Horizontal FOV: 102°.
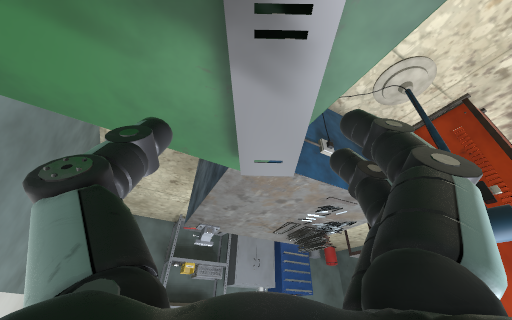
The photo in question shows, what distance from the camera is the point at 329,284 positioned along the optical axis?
15.071ft

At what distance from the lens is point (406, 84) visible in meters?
1.261

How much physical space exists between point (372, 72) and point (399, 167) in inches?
56.85

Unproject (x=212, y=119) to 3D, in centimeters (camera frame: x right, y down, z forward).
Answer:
(-6.3, -5.9, 30.3)

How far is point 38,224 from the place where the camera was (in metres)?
0.064

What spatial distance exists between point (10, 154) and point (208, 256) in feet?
10.757

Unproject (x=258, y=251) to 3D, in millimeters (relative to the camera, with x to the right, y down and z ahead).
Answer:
(44, 1601, 3656)

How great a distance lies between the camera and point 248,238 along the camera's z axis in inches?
145.02

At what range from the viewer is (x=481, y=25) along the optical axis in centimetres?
105.0

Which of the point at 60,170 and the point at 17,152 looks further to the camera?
the point at 17,152

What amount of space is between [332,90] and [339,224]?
4.939 ft

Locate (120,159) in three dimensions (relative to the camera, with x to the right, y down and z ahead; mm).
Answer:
(-65, 0, 100)

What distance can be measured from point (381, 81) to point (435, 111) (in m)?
0.571

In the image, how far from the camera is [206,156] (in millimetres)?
378

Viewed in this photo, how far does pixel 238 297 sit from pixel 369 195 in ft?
0.346

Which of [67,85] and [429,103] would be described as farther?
[429,103]

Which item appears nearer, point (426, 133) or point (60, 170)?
point (60, 170)

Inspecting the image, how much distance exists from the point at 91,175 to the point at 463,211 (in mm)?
122

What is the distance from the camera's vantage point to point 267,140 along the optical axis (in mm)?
280

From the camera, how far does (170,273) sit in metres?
3.233

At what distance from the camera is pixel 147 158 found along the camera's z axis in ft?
0.385

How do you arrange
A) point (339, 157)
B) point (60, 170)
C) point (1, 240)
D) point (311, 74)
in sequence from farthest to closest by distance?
1. point (1, 240)
2. point (311, 74)
3. point (339, 157)
4. point (60, 170)

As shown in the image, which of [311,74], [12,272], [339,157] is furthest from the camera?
[12,272]
